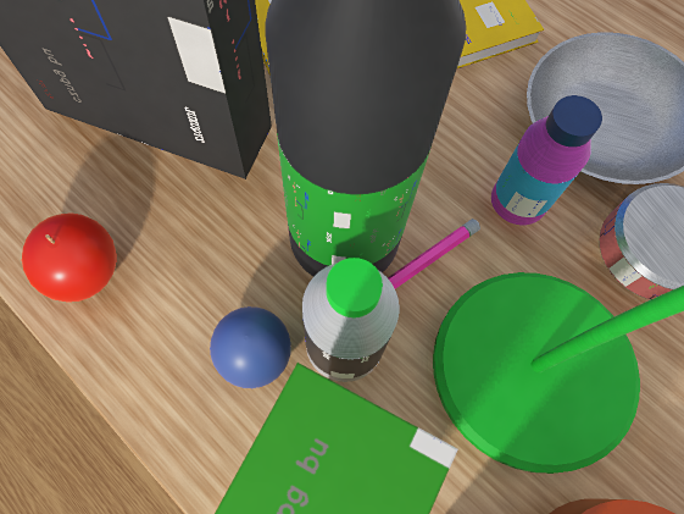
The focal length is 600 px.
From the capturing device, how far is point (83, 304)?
1.492 feet

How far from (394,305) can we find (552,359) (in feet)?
0.39

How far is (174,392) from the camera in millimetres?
434

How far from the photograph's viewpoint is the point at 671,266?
1.461ft

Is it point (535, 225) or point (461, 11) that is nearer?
point (461, 11)

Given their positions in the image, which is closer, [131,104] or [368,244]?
[368,244]

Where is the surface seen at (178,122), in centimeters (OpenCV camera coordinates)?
(-12.4, -10.2, 44.9)

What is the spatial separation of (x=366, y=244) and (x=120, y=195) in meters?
0.23

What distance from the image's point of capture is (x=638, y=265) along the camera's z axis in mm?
447

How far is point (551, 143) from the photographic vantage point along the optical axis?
0.40m

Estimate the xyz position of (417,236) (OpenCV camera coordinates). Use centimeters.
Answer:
(5.9, -1.6, 48.5)

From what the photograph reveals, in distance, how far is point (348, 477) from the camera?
23.5 centimetres

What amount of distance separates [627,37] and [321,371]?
380mm

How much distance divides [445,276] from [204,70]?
235 millimetres

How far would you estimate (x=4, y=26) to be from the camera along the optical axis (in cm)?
41.1

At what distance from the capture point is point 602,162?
1.669 ft

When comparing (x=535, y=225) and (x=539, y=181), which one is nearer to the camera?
(x=539, y=181)
